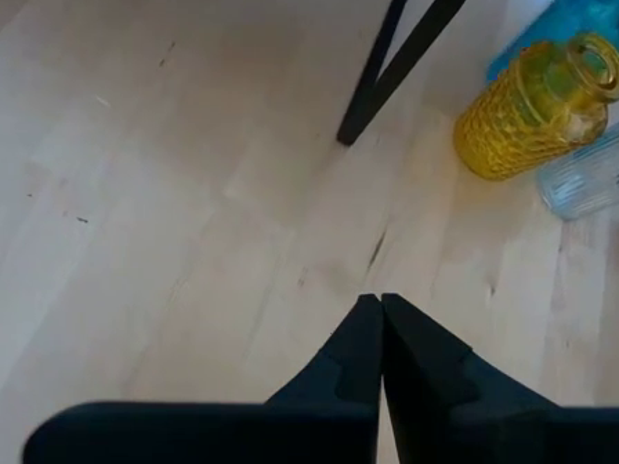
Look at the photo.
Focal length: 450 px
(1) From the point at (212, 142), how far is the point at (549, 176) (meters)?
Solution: Roughly 0.25 meters in a straight line.
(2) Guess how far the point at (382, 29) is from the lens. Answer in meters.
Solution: It's roughly 0.33 meters from the lens.
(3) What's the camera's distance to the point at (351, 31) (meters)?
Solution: About 0.32 meters from the camera.
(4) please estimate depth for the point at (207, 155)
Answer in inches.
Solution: That's 10 inches.
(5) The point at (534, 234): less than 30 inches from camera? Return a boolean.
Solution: true
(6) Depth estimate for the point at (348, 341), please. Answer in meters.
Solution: Somewhere near 0.08 meters.
